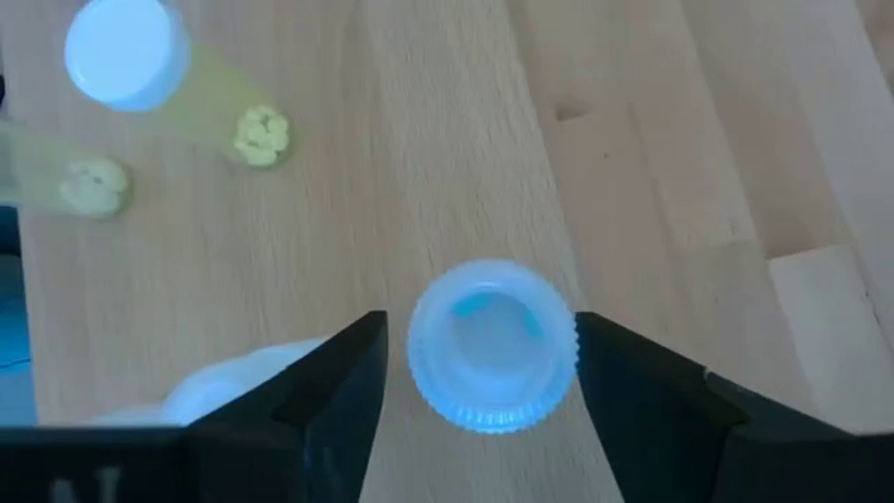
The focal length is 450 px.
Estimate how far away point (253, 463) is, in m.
0.045
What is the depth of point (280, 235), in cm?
15.7
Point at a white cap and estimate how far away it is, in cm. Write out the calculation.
Location: (129, 37)
Edge pixels: (66, 55), (189, 55)
Size in the image = 189 − 66 = 123 px
Real size ≈ 2.7 cm
Distance from the camera = focal length × real size ÷ size in the image = 450 × 2.7 ÷ 123 = 9.9 cm
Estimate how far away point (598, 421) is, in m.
0.099
